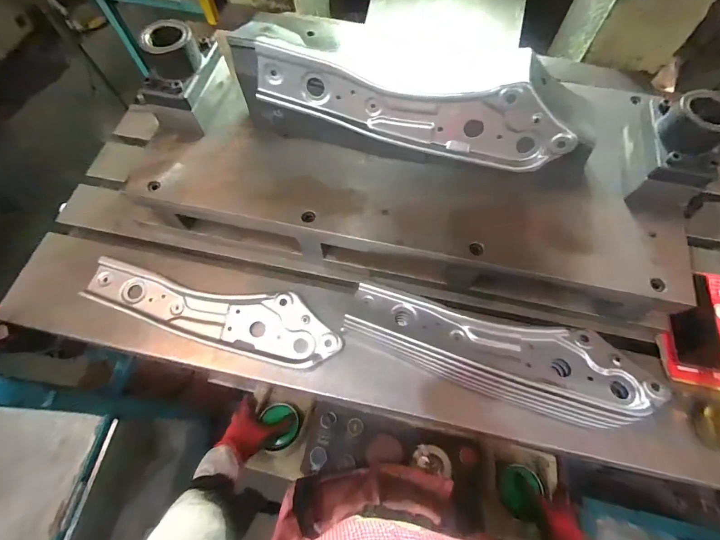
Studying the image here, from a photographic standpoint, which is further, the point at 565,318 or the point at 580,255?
the point at 565,318

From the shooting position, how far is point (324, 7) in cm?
100.5

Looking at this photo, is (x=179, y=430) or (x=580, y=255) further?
(x=179, y=430)

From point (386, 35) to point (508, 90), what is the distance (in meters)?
0.663

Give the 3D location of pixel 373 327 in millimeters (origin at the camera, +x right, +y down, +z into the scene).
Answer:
(21, 86, 546)

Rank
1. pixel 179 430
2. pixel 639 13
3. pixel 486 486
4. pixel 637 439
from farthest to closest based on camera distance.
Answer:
pixel 179 430
pixel 639 13
pixel 486 486
pixel 637 439

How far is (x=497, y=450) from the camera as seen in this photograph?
0.643 metres

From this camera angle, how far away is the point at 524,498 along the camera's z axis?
0.553 m

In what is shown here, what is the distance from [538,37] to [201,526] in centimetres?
134.6

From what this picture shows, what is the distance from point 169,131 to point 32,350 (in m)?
0.449

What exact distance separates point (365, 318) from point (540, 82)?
418 mm

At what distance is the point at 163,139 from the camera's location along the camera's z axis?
0.581m

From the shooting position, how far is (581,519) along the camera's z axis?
3.868 feet

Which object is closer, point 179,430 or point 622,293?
point 622,293

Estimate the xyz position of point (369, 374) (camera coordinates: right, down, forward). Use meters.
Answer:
(0.015, 0.165, 0.573)

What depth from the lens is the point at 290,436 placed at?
63.3 cm

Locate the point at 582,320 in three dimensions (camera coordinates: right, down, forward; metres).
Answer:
(0.368, 0.084, 0.591)

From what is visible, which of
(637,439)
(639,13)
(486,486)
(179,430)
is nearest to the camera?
(637,439)

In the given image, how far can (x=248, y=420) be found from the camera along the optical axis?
60.9 cm

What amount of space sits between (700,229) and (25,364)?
1.227 m

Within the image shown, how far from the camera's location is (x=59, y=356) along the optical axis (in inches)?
26.64

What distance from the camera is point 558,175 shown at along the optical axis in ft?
1.728

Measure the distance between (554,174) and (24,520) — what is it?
3.903 feet
